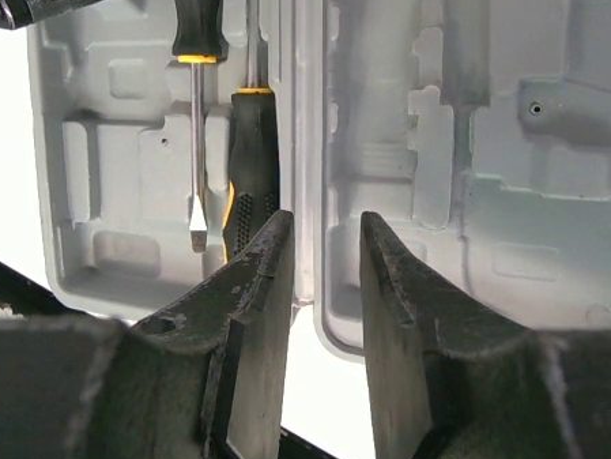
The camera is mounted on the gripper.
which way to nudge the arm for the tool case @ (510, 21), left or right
Right.

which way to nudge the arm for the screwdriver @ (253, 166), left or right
Left.

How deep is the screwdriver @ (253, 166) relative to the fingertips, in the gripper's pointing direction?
3.9 cm or so.

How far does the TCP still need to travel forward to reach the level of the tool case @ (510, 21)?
5.6 cm in the pointing direction.

